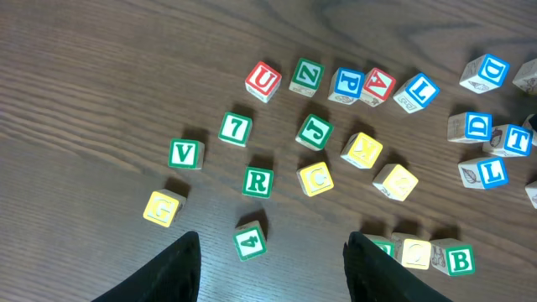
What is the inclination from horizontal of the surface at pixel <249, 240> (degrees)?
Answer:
About 1 deg
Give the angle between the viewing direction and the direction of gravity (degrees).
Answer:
About 4 deg
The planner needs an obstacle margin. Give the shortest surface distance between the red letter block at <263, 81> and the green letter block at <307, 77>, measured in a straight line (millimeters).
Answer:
About 11 millimeters
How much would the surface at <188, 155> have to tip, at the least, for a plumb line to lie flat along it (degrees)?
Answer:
About 89 deg
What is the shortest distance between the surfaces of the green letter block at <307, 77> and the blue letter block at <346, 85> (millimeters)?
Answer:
About 13 millimeters
